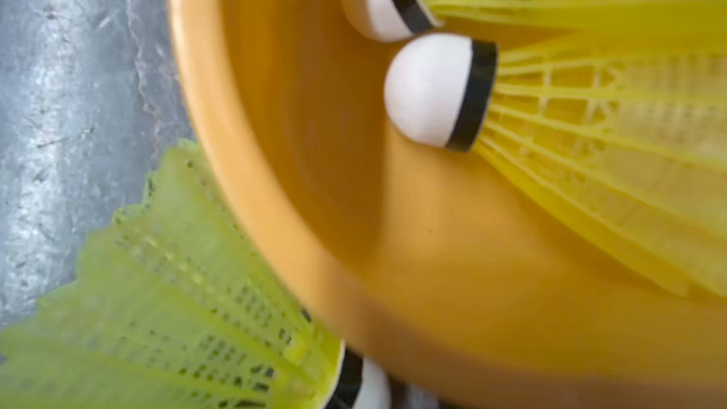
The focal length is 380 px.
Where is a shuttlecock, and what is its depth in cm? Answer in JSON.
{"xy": [671, 144], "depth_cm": 7.0}
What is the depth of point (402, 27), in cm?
9.3
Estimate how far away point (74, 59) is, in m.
0.102
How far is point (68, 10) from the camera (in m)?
0.103
